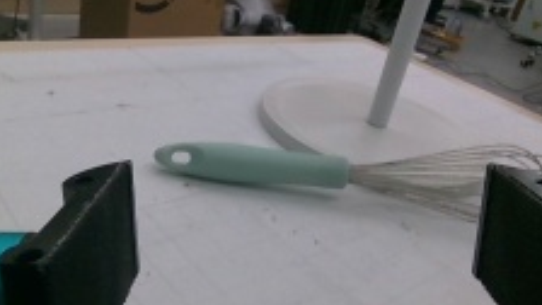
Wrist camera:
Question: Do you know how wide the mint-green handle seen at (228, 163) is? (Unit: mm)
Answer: 26 millimetres

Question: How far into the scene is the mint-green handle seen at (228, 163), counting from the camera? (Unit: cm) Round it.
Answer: 34 centimetres

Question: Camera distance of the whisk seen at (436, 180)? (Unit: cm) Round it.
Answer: 40 centimetres

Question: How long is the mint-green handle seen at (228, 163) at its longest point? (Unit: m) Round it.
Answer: 0.13 metres

